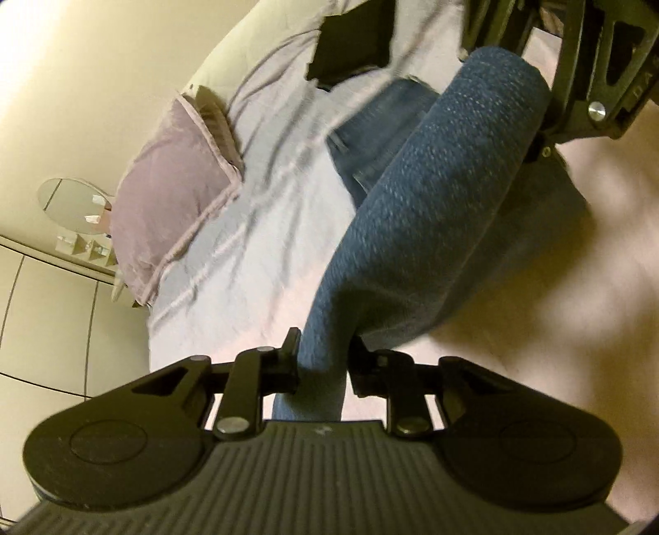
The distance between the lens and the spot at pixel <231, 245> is 75 cm.
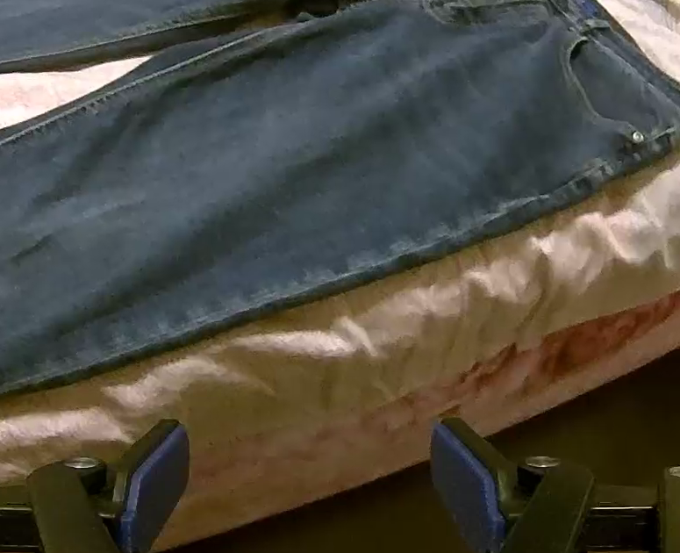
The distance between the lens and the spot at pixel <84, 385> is 33 cm.
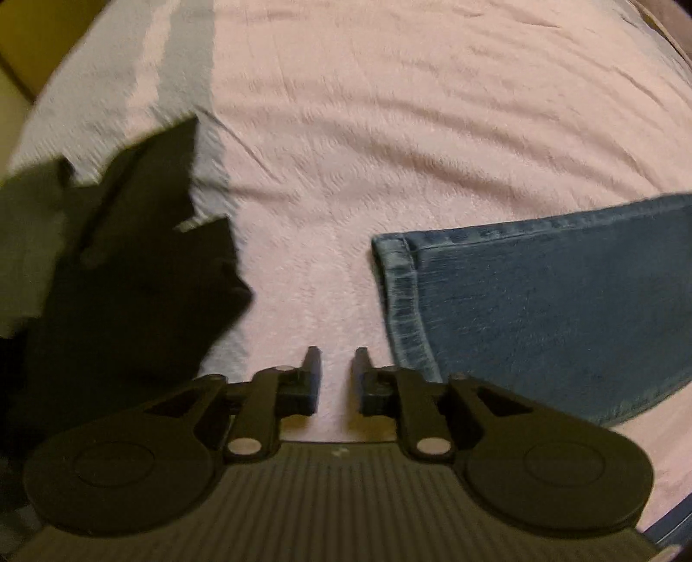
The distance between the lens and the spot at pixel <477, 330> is 15 cm.
